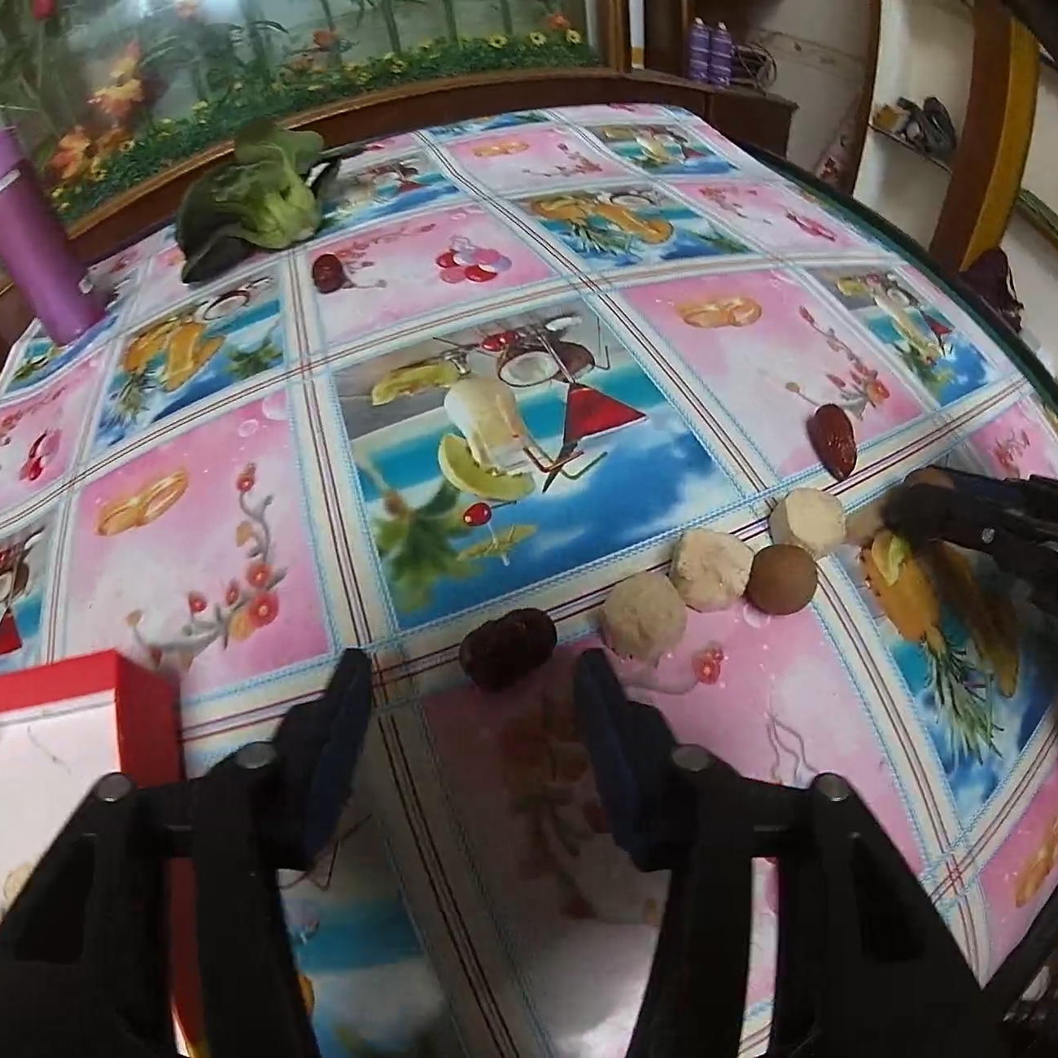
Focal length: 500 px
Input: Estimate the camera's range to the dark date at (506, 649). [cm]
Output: Approximately 12.7 centimetres.
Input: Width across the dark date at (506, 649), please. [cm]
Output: Something like 1.8 centimetres.
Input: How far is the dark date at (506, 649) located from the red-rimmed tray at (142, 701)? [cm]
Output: Best guess: 10.6 centimetres.
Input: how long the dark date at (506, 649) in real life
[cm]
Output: Approximately 2.7 centimetres.
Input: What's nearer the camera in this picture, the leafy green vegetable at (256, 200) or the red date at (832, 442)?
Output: Should be the red date.
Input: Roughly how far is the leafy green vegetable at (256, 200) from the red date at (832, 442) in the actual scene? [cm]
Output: The distance is about 35.1 centimetres.
